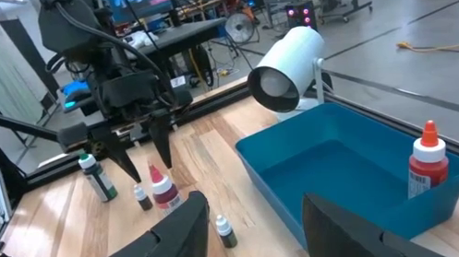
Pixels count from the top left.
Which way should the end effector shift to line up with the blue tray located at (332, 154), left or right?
My answer: right.
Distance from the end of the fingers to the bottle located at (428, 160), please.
roughly 27.5cm
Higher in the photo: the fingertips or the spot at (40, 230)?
The fingertips are higher in the photo.
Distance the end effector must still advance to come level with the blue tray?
Looks like 37.4cm.
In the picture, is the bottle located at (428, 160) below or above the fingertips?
The bottle located at (428, 160) appears above the fingertips in the picture.
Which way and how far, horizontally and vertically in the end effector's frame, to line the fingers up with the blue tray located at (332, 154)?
Move 16.4cm to the right and 12.5cm down.
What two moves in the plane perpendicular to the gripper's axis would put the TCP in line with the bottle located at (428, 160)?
You'd move 19.3cm to the right and 5.9cm down.
